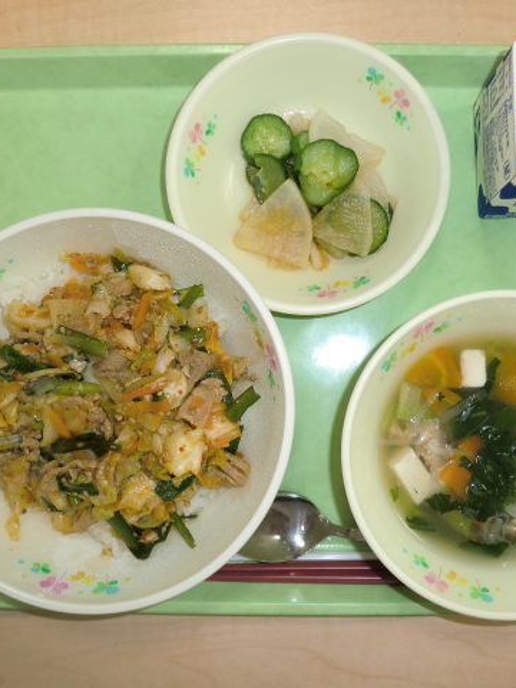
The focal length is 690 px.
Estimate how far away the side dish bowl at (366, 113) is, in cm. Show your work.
Edge pixels: (164, 173), (449, 173)
Actual size ≈ 12.9 cm
Size in the image = 449 - 164 = 285 px
Depth = focal length * actual size / size in the image = 690 * 12.9 / 285 = 31.2 cm
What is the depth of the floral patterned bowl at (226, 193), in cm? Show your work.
Edge pixels: (164, 173), (449, 173)
Actual size ≈ 12.9 cm
Size in the image = 449 - 164 = 285 px
Depth = focal length * actual size / size in the image = 690 * 12.9 / 285 = 31.2 cm
